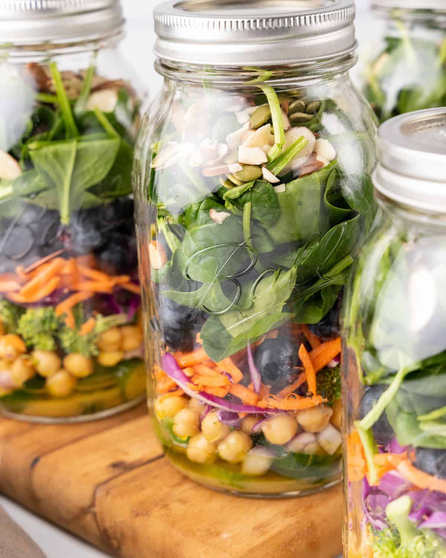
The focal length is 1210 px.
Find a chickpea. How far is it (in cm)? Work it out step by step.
Position in the image: (280, 429)
Opposite edges: (264, 434), (296, 423)
Apparent size = sqrt((296 - 264)^2 + (434 - 423)^2) = 34 px
Real size ≈ 1.3 cm
Distance from the camera = focal length * real size / apparent size = 1210 * 1.3 / 34 = 46.3 cm
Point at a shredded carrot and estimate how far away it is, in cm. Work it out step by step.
Position in the image: (291, 402)
Opposite edges: (257, 404), (326, 401)
Apparent size = sqrt((326 - 257)^2 + (404 - 401)^2) = 69 px
Real size ≈ 2.6 cm
Distance from the camera = focal length * real size / apparent size = 1210 * 2.6 / 69 = 45.6 cm
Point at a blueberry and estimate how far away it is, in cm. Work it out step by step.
Position in the image: (383, 421)
Opposite edges: (368, 387), (385, 445)
Apparent size = sqrt((385 - 368)^2 + (445 - 387)^2) = 60 px
Real size ≈ 2.0 cm
Distance from the camera = focal length * real size / apparent size = 1210 * 2.0 / 60 = 40.3 cm
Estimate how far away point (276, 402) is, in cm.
45.5
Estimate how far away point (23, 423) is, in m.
0.553
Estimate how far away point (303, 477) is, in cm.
47.4
